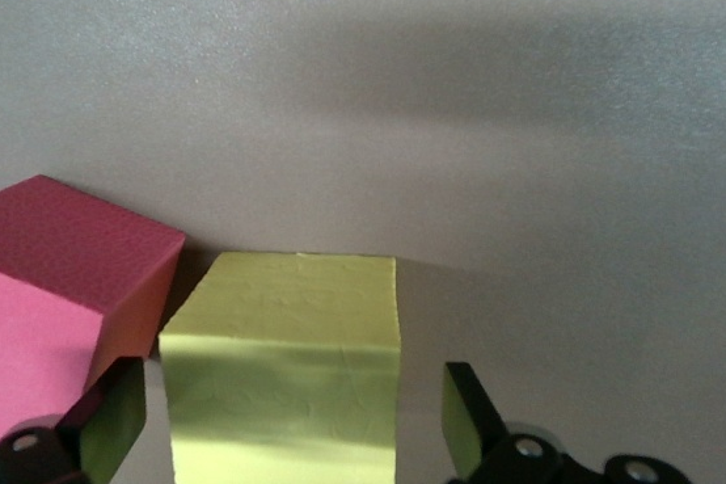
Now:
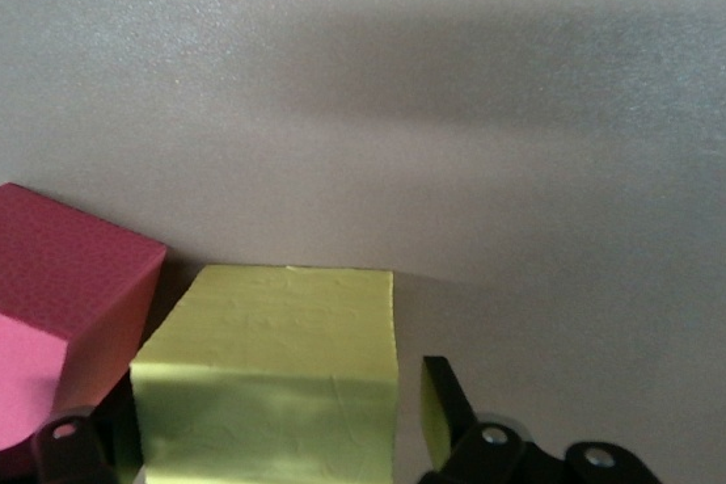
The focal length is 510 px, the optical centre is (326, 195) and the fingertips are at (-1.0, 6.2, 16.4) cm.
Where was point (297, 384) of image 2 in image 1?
[309, 354]
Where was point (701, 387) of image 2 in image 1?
[683, 367]
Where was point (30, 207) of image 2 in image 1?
[61, 197]
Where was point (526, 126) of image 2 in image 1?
[519, 123]
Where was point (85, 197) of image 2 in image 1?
[110, 188]
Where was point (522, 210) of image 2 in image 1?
[515, 201]
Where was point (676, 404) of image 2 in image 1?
[660, 383]
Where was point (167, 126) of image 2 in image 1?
[187, 122]
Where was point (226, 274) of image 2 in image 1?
[241, 260]
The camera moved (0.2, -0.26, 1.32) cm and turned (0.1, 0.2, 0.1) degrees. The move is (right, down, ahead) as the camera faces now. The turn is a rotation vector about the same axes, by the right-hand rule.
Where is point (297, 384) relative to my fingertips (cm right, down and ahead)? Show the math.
Match in image 1: (309, 354)
Lens distortion: small
Without the rotation = (309, 354) rotated by (-0.1, -0.2, -0.1) degrees = (307, 355)
Shift in y = 355 - 384 = -29 px
Pixels from centre = 355 - 195 = 160 px
Depth = (focal length * move down - pixels from centre * move ahead) / shift = (510 * (-0.26) - 160 * 1.32) / (-29) = (-132.6 - 211.2) / (-29) = -343.8 / (-29) = 11.9 cm
Right of the camera = (x - centre x) * depth / focal length = (297 - 326) * 11.9 / 510 = -0.7 cm
Down from the camera = (y - centre y) * depth / focal length = (384 - 195) * 11.9 / 510 = 4.4 cm
From the fingertips = (right, down, depth) - fingertips = (-0.7, 4.4, 11.9) - (-1.0, 6.2, 16.4) = (0.3, -1.8, -4.5) cm
Would the fingertips close on that exact spot? no
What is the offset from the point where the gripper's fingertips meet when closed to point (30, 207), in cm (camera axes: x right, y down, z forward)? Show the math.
Match in image 1: (61, 197)
Lens distortion: small
Without the rotation = (61, 197) rotated by (-0.1, -0.2, -0.1) degrees = (59, 198)
Shift in x = 59 - 30 = 29 px
Pixels from centre = 59 - 326 = -267 px
Depth = (focal length * move right - pixels from centre * move ahead) / shift = (510 * 0.2 - (-267) * 1.32) / 29 = (102 - (-352.44)) / 29 = 454.44 / 29 = 15.7 cm
Right of the camera = (x - centre x) * depth / focal length = (30 - 326) * 15.7 / 510 = -9.1 cm
Down from the camera = (y - centre y) * depth / focal length = (207 - 195) * 15.7 / 510 = 0.4 cm
From the fingertips = (right, down, depth) - fingertips = (-9.1, 0.4, 15.7) - (-1.0, 6.2, 16.4) = (-8.1, -5.8, -0.7) cm
Would the fingertips close on that exact spot? no
